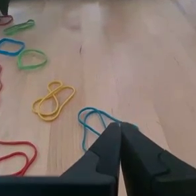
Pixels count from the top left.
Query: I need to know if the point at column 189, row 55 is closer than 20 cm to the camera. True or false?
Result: False.
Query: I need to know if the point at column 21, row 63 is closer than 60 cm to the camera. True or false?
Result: True.
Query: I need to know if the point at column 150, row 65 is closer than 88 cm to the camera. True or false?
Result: True.
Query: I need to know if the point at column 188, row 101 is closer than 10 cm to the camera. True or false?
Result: False.
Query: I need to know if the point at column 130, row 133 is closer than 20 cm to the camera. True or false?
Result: True.
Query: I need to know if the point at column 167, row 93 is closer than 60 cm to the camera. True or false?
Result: True.
